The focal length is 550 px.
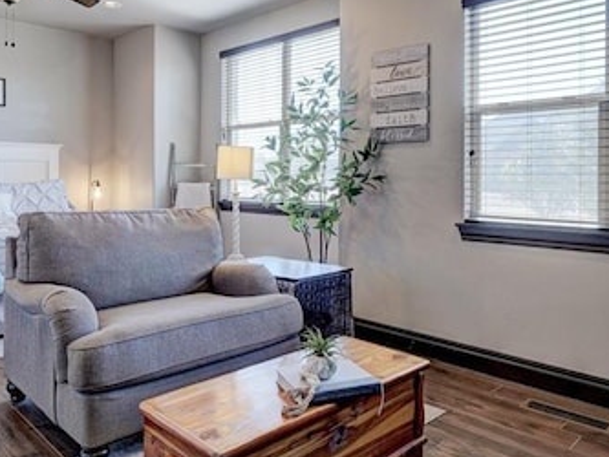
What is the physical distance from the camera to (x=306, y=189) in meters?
4.15

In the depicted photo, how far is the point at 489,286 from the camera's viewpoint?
3139mm

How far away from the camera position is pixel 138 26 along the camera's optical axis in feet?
18.5

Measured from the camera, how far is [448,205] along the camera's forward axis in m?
3.28

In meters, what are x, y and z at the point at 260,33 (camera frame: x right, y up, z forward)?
(-0.43, 1.89, 5.16)

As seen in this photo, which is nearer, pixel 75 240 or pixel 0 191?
pixel 75 240

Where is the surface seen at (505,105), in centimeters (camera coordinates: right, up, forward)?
(111, 69, 302)

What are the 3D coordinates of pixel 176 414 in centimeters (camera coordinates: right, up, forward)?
(-38, -54, 164)

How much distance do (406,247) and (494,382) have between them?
91cm

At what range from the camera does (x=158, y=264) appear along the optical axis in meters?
2.74

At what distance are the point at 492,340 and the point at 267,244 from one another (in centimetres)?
257

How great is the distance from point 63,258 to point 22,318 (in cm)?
33

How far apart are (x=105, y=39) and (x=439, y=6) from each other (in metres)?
4.37

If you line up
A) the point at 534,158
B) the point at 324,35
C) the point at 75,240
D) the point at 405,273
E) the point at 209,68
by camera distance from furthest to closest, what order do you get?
the point at 209,68 > the point at 324,35 > the point at 405,273 > the point at 534,158 > the point at 75,240

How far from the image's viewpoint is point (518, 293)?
3.02 metres

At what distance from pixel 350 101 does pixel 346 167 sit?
46cm

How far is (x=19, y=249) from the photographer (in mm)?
2476

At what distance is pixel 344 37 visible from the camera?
375 cm

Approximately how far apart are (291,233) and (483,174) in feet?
7.12

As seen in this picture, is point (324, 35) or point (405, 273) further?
point (324, 35)

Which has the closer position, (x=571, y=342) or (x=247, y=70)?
(x=571, y=342)

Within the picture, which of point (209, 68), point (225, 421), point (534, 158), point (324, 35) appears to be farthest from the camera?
point (209, 68)

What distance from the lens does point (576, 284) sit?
281 cm
